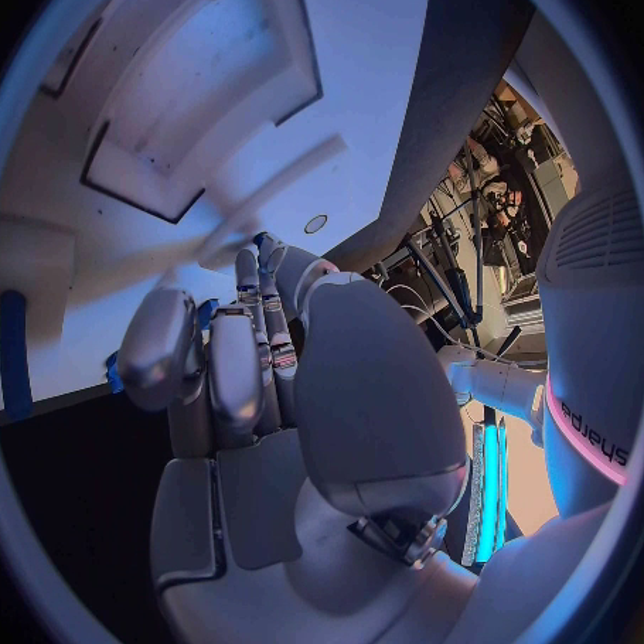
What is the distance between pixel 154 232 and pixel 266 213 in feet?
0.217

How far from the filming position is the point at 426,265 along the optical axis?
571 millimetres

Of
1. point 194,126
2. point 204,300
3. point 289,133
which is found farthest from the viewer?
point 204,300

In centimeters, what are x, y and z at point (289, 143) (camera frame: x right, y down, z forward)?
(-1.6, -7.1, 7.8)

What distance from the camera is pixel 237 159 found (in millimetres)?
69

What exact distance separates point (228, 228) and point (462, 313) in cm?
73.8

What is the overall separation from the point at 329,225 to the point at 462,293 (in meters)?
0.633

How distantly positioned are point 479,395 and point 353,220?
436 mm

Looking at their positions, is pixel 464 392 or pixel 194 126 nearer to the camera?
pixel 194 126

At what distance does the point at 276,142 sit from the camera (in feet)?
0.239

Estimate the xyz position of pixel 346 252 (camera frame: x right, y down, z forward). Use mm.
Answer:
(42, -95, 317)

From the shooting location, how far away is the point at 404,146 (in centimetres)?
12.7

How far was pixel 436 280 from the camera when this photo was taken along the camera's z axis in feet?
1.887

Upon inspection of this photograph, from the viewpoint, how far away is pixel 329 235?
0.666 ft

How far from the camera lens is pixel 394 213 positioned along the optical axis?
271 millimetres

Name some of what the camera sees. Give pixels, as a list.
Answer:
- blue bar (13, 355)
- board (191, 105)

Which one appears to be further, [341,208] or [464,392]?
[464,392]

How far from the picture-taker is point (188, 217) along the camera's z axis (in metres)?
0.079
